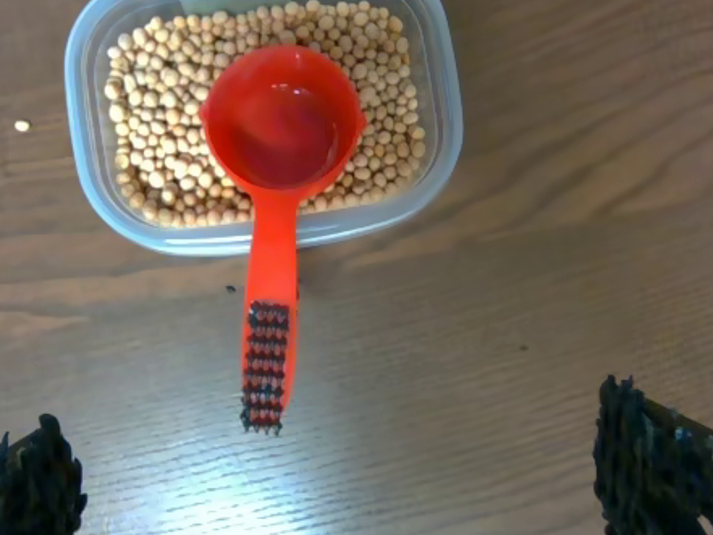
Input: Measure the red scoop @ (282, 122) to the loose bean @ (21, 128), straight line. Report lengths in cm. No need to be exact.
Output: 16 cm.
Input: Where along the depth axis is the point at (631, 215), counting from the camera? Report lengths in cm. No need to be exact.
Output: 31 cm.
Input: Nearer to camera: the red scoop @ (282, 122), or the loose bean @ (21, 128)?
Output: The red scoop.
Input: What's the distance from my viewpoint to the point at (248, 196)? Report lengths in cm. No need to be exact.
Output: 24 cm.
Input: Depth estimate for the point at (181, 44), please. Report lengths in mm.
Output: 226 mm.
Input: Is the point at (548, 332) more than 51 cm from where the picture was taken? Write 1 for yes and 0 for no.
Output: 0
